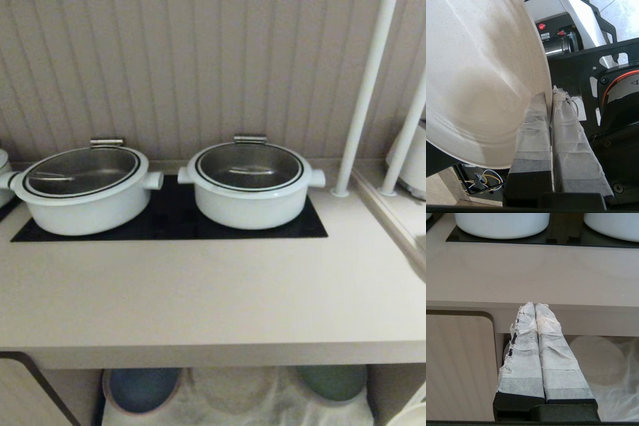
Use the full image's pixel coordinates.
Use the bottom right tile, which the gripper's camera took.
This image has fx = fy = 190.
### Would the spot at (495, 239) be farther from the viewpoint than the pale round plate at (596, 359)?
No

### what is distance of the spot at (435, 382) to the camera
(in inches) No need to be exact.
About 22 inches

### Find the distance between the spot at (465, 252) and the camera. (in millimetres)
About 492 millimetres

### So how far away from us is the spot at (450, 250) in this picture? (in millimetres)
About 495 millimetres

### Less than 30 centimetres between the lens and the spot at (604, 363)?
No

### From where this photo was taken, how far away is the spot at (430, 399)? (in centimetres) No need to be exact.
About 63 centimetres

